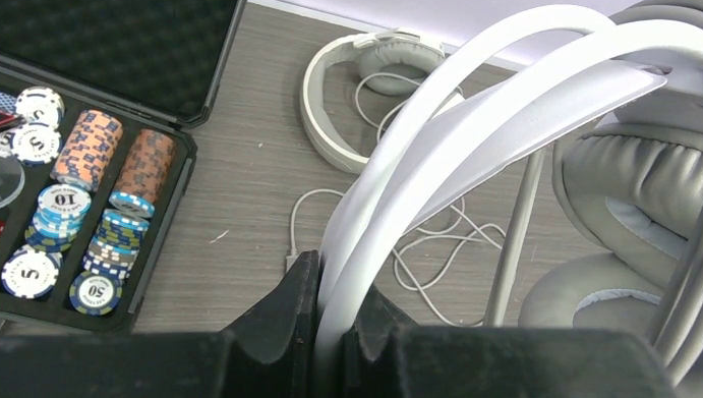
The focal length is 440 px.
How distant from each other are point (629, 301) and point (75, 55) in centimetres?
48.4

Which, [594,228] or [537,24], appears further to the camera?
[594,228]

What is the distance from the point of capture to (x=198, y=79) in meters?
0.442

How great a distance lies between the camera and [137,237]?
0.381 m

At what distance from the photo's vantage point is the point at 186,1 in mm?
423

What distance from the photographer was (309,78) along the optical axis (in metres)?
0.532

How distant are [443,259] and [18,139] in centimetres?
47.1

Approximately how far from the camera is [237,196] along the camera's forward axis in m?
0.490

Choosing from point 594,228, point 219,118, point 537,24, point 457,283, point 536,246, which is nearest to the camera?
point 537,24

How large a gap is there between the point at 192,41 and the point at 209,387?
459 mm

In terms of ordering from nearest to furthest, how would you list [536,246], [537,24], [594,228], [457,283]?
[537,24] → [594,228] → [457,283] → [536,246]

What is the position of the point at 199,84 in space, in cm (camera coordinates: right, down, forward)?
(-15.4, -11.5, 44.3)

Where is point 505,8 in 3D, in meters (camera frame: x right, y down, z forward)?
(0.227, -0.282, 0.668)

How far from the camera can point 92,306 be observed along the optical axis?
1.171 feet

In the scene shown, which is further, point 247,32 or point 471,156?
point 247,32

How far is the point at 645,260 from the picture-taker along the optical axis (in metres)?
0.181

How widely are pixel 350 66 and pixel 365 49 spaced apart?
0.067 meters

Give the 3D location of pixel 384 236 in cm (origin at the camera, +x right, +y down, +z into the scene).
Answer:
(0.6, 0.8, 8.8)

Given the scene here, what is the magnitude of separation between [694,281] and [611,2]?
2.237 ft

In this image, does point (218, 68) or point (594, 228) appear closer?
point (594, 228)

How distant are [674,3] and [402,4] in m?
0.572

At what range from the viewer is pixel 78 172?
1.210ft

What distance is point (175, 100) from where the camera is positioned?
44.2 centimetres
